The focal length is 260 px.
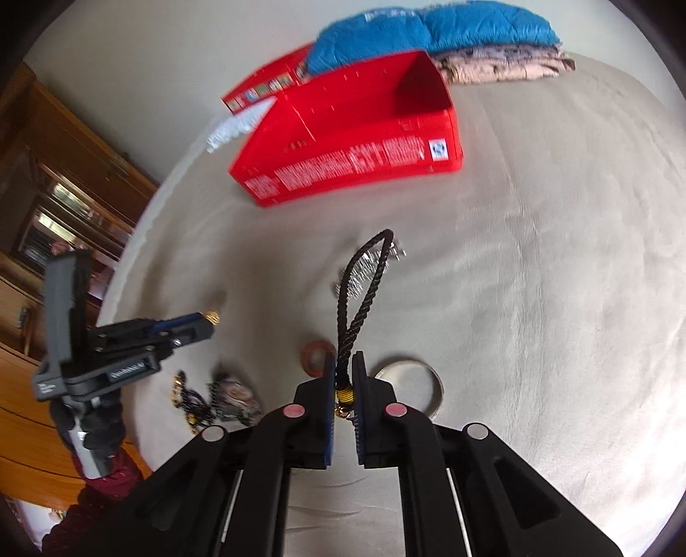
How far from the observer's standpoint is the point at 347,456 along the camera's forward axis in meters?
0.16

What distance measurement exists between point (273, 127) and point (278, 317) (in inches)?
11.56

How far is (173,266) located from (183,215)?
0.13m

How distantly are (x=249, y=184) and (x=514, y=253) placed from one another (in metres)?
0.28

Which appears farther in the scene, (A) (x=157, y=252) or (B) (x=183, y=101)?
(B) (x=183, y=101)

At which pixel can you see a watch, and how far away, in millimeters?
(233, 393), 195 millimeters

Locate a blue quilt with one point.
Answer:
(428, 34)

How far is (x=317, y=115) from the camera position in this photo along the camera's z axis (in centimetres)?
37.8

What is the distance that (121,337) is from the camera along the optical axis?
0.18 meters

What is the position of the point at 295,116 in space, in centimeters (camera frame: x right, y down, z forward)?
(-8.2, -30.5, 37.9)

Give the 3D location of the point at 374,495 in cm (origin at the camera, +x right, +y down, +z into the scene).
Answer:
(2.2, 13.8, 13.9)

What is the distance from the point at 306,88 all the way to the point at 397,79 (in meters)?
0.15

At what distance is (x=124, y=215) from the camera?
1.50 metres

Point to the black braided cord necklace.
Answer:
[365,282]

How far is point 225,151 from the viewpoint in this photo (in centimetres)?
48.6

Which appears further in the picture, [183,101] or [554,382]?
[183,101]

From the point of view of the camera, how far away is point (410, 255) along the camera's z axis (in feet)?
0.66

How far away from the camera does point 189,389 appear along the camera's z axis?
244mm

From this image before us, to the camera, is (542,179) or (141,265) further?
(141,265)

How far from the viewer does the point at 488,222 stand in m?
0.18
